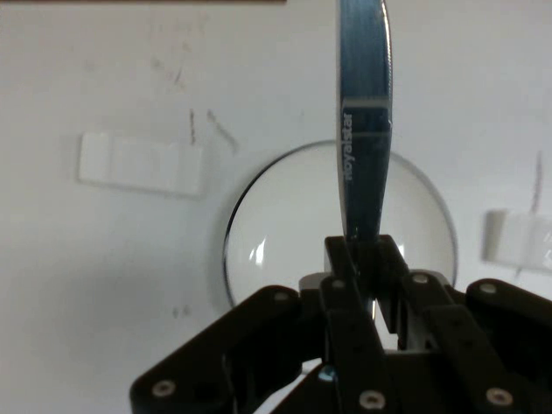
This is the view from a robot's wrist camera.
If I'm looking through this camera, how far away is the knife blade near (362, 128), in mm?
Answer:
~174 mm.
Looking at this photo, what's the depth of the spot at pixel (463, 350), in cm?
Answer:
~10.8 cm.
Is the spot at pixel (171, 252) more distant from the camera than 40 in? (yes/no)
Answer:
No.
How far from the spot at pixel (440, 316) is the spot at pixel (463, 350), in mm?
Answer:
~15 mm.
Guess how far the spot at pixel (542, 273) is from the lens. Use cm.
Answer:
~44.4 cm.
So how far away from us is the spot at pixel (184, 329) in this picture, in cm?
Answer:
~44.4 cm.
